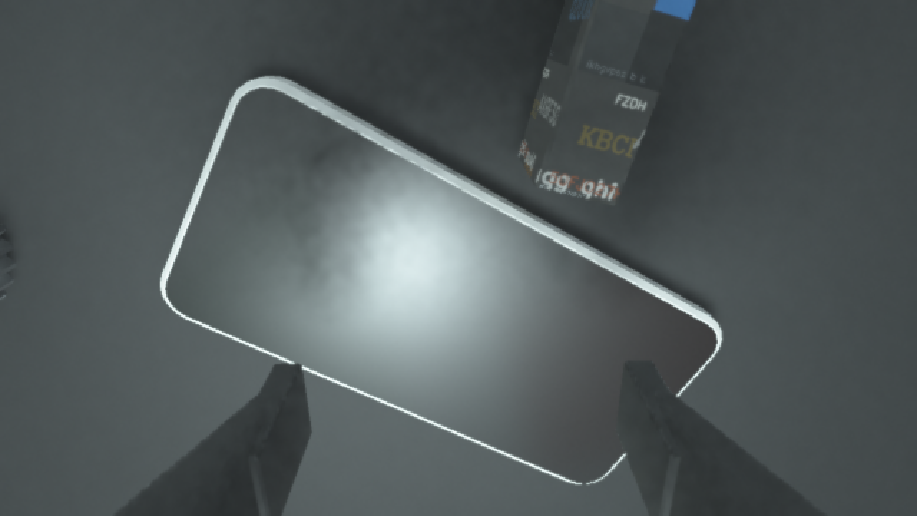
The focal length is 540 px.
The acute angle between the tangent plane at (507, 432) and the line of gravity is 90 deg.
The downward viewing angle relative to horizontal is 66 deg.
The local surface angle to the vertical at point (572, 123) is 90 deg.
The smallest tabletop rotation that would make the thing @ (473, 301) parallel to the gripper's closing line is 31 deg.
